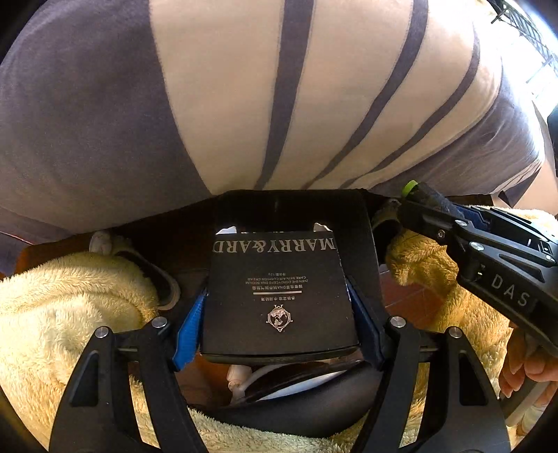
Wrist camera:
Query: The surface at (433,248) is it farther from camera than the surface at (424,104)? Write 1 for yes and 0 for no.
Result: 1
Query: The surface at (253,173) is it farther from camera than the surface at (127,248)? Write 1 for yes and 0 for no.
Result: 0
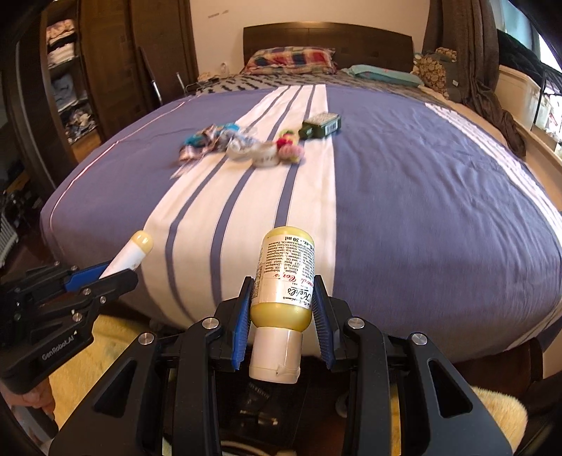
Query: The surface at (172,131) is it farther from camera than the surface at (261,179)? Write 1 for yes and 0 for no.
Result: 1
Query: The surface at (314,174) is it farther from camera than the surface at (158,244)? Write 1 for yes and 0 for no.
Result: 1
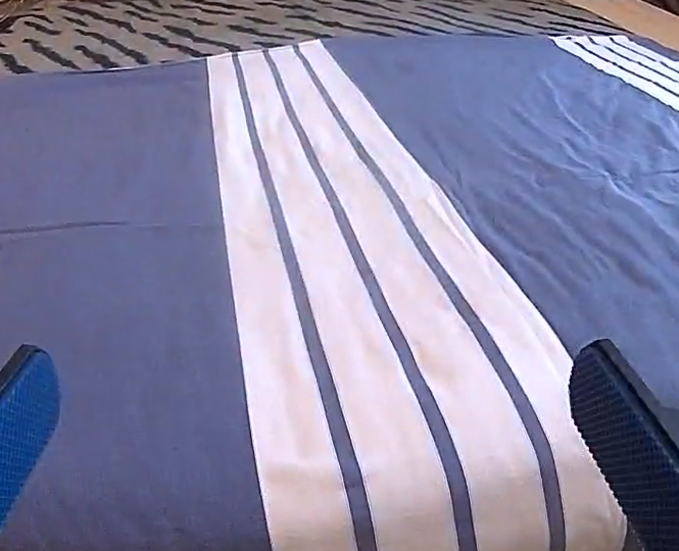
Query: The surface at (507,397) is it farther from camera than the surface at (216,337)? Write 1 for yes and 0 for no.
Result: 0
Query: The surface at (279,284) is it farther from camera than the surface at (168,116)? Write 1 for yes and 0 for no.
Result: 0
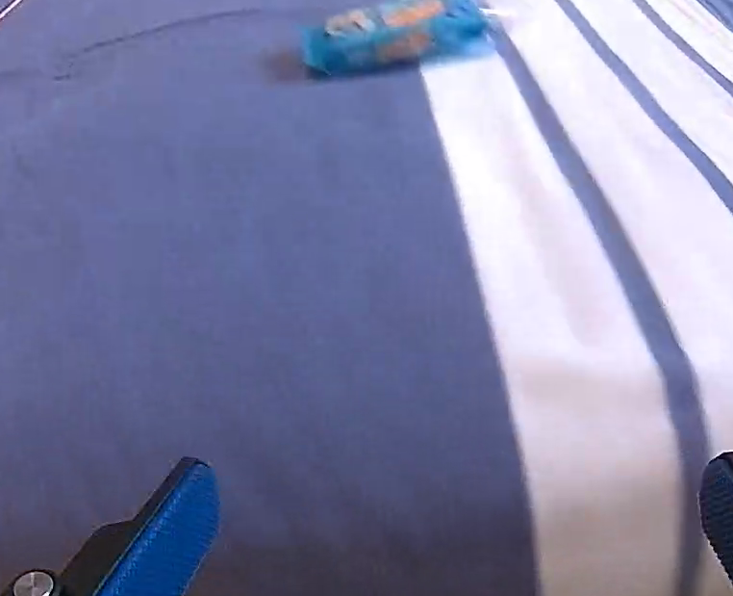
Query: The surface at (61,353) is it farther from camera than the surface at (50,231)? Write 1 for yes and 0 for no.
Result: 0
Query: The surface at (88,206) is it farther from camera than the surface at (417,515)? Write 1 for yes and 0 for no.
Result: 1
